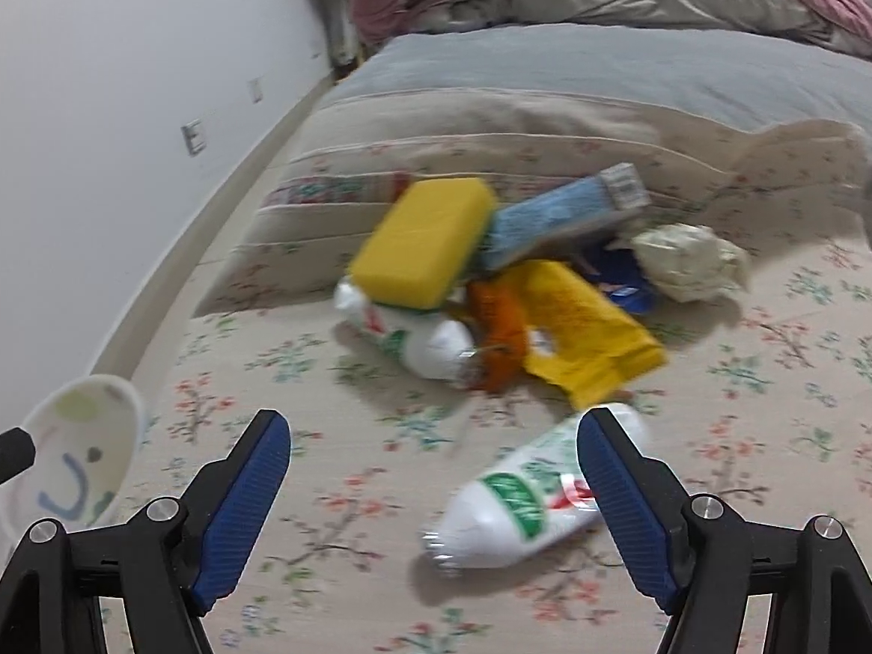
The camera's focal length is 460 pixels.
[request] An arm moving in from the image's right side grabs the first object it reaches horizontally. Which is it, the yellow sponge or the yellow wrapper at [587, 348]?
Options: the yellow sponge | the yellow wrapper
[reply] the yellow wrapper
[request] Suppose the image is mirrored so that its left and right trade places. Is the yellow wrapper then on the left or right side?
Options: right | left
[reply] left
